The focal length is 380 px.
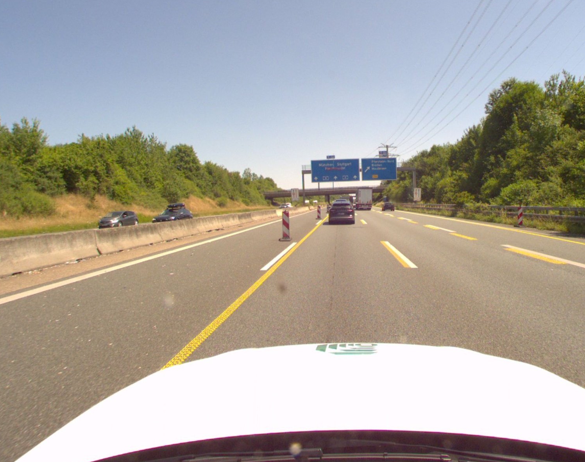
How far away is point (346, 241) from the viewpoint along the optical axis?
14.5 metres

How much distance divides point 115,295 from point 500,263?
8163 millimetres

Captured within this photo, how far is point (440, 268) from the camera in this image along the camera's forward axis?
812 cm

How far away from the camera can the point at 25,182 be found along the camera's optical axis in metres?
42.5

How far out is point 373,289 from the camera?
21.9 feet

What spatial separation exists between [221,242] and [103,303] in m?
9.12

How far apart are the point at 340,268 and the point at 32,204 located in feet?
128

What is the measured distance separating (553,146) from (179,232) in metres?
27.0

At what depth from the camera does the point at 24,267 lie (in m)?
9.88

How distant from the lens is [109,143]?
206ft

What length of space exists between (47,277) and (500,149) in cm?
4301

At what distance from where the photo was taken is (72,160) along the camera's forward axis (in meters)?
49.0

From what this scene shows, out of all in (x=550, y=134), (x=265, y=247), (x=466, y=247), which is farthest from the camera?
(x=550, y=134)

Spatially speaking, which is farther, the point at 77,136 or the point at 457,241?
the point at 77,136

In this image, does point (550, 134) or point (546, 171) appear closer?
point (546, 171)

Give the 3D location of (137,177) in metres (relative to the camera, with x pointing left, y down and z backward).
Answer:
(24.42, -8.77, -64.74)

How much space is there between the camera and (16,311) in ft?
20.4

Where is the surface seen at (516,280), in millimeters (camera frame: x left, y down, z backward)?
(-4282, 931, -6789)

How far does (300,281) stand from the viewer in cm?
746

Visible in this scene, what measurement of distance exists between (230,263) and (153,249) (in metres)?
4.80

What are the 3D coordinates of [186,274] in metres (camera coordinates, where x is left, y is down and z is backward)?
(2.22, 0.90, -8.74)

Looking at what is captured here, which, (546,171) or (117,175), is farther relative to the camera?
(117,175)

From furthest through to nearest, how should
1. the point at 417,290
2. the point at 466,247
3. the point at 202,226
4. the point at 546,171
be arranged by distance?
the point at 546,171 → the point at 202,226 → the point at 466,247 → the point at 417,290
